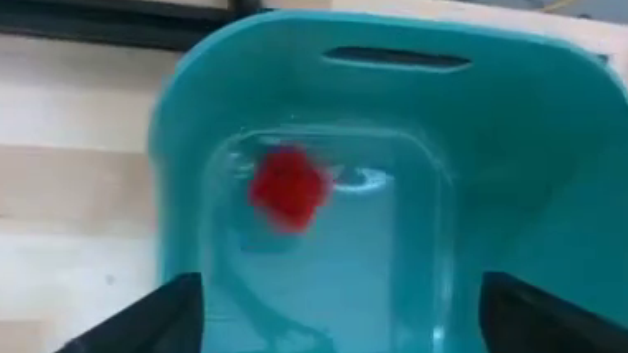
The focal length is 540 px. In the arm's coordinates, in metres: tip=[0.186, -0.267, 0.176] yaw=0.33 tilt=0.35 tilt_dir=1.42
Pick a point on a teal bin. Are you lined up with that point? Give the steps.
Teal bin: pixel (571, 164)
Going straight down, the gripper lands at: (268, 226)
Error right in the image ~ 0.125 m
Error up in the image ~ 0.032 m
Image right, in the arm's axes = (cos(yaw), sin(yaw)) = (cos(0.33), sin(0.33)) = (0.946, 0.324)
Image up, in the arm's axes = (-sin(yaw), cos(yaw)) = (-0.324, 0.946)
Move = error right * image right + error up * image up = 0.125 * (0.946, 0.324) + 0.032 * (-0.324, 0.946) = (0.108, 0.071) m
New position = tip + move = (0.186, -0.267) + (0.108, 0.071) = (0.294, -0.196) m
Distance to move = sqrt(0.108**2 + 0.071**2) = 0.129 m
Lined up (within 0.02 m)? 0.129 >= 0.02, so no
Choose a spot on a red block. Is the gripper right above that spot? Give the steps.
Red block: pixel (285, 187)
Going straight down, the gripper lands at: (268, 226)
Error right in the image ~ 0.007 m
Error up in the image ~ 0.022 m
Image right, in the arm's axes = (cos(yaw), sin(yaw)) = (cos(0.33), sin(0.33)) = (0.946, 0.324)
Image up, in the arm's axes = (-sin(yaw), cos(yaw)) = (-0.324, 0.946)
Move = error right * image right + error up * image up = 0.007 * (0.946, 0.324) + 0.022 * (-0.324, 0.946) = (-0.001, 0.023) m
New position = tip + move = (0.186, -0.267) + (-0.001, 0.023) = (0.185, -0.244) m
Distance to move = sqrt((-0.001)**2 + 0.023**2) = 0.023 m
Lined up (within 0.02 m)? 0.023 >= 0.02, so no
